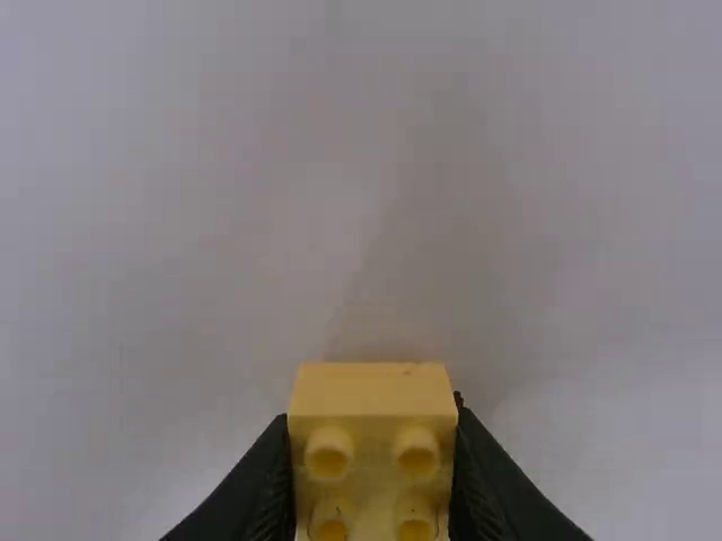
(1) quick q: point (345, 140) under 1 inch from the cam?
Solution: no
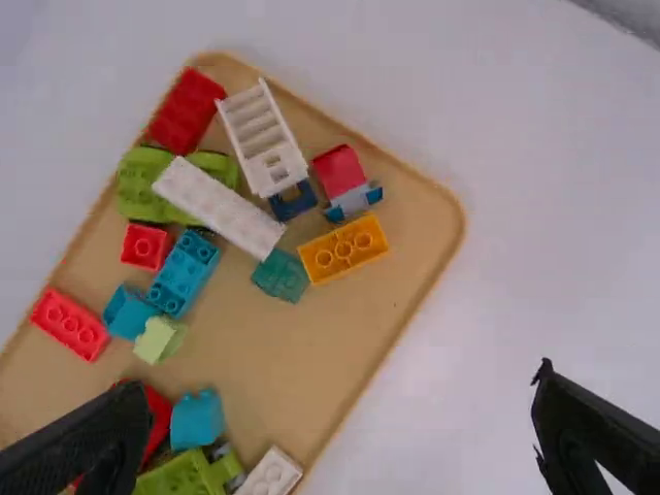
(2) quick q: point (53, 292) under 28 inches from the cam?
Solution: yes
